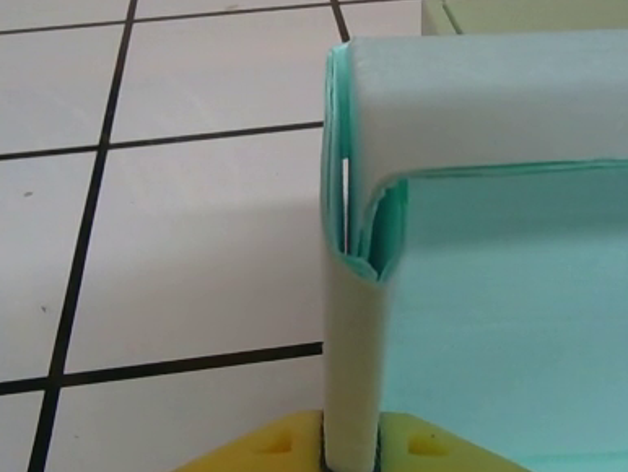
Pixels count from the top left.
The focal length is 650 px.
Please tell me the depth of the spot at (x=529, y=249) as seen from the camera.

Looks like 10.1 cm.

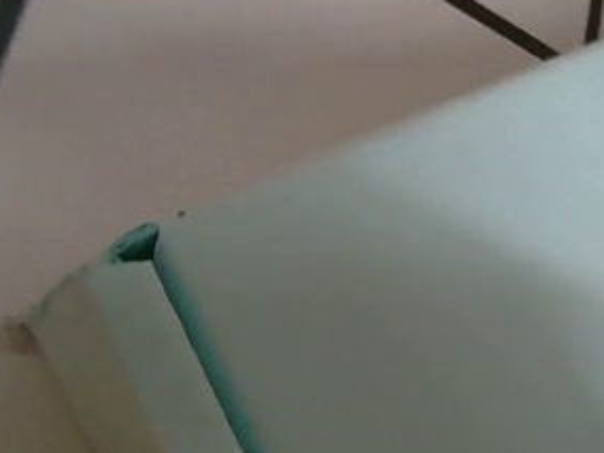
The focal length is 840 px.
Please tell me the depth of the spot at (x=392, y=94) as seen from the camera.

Looks like 14.2 cm.

